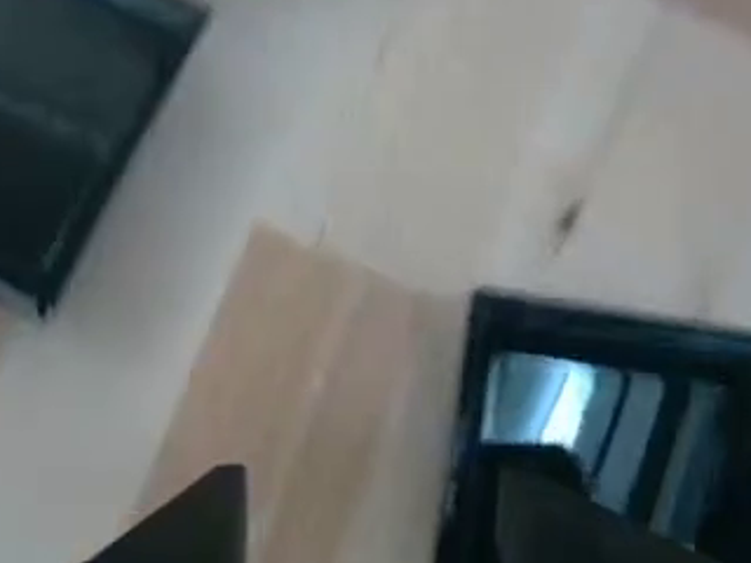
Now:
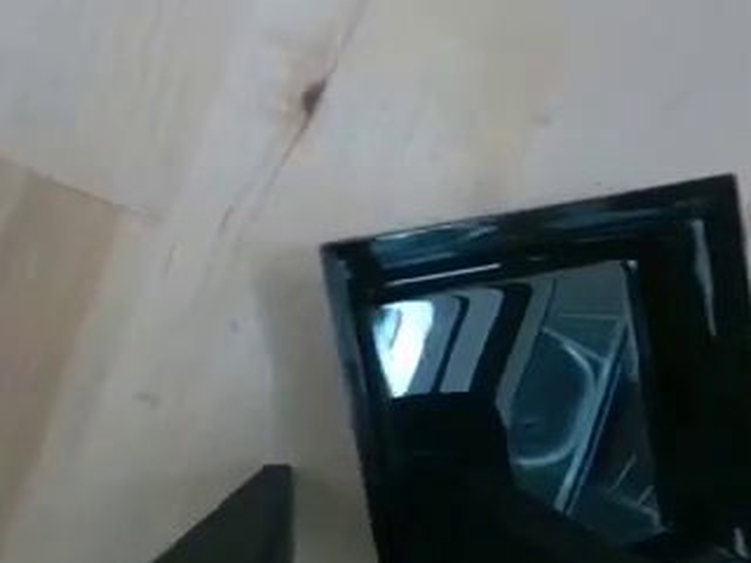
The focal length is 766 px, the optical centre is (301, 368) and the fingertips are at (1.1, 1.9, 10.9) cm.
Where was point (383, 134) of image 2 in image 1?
[621, 247]
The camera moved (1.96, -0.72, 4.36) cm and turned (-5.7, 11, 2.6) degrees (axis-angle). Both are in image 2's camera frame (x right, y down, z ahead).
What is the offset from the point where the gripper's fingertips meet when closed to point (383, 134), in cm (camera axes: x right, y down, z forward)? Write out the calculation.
In image 1: (621, 247)
Lens distortion: small
Without the rotation = (621, 247) rotated by (5.7, -11, -2.6) degrees = (457, 166)
Parallax in x = 457 - 383 = 74 px
Pixels from centre = 457 - 301 = 156 px
Depth = (focal length * move right - pixels from centre * move ahead) / parallax = (766 * 1.96 - 156 * 4.36) / 74 = (1501.36 - 680.16) / 74 = 821.2 / 74 = 11.1 cm
Right of the camera = (x - centre x) * depth / focal length = (383 - 301) * 11.1 / 766 = 1.2 cm
Down from the camera = (y - centre y) * depth / focal length = (134 - 368) * 11.1 / 766 = -3.4 cm
From the fingertips = (right, down, depth) - fingertips = (1.2, -3.4, 11.1) - (1.1, 1.9, 10.9) = (0.1, -5.3, 0.2) cm
Would the fingertips close on that exact spot? no
